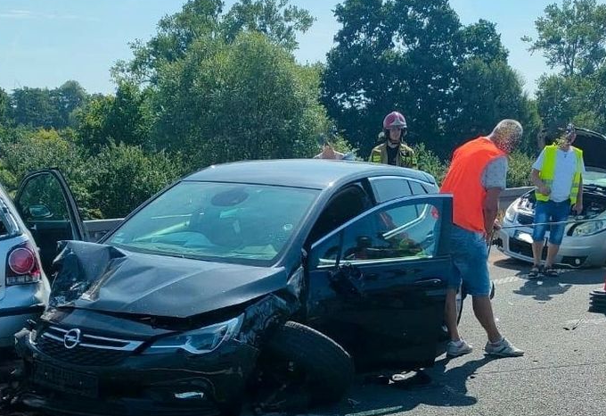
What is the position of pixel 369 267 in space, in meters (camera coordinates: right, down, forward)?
(0.44, 0.40, 6.25)

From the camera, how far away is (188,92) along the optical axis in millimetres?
39737

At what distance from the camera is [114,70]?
70290mm

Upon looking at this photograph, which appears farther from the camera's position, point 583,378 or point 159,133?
point 159,133

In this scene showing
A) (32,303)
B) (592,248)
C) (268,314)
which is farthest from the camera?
(592,248)

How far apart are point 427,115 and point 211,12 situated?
73.0 feet

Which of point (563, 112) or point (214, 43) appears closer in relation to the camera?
point (214, 43)

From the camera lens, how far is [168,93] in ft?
136

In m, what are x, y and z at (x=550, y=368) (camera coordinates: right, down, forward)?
(1.85, 1.20, 7.03)

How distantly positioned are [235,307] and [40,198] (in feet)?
11.9

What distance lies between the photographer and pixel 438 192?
7.32 m

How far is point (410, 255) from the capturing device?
659 cm

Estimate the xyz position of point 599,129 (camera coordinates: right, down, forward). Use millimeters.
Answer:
(19922, -5231, 64056)

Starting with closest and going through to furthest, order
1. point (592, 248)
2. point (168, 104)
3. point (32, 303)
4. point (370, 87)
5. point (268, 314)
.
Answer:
point (268, 314), point (32, 303), point (592, 248), point (168, 104), point (370, 87)

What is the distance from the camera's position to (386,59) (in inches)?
2543

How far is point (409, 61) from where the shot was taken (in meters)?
64.8

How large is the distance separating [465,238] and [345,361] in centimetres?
214

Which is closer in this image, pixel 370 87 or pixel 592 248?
pixel 592 248

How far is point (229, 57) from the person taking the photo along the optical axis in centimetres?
3775

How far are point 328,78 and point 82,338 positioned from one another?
60.8 meters

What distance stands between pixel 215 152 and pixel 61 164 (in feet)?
50.2

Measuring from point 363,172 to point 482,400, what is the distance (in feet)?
6.04

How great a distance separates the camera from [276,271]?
5.68 meters
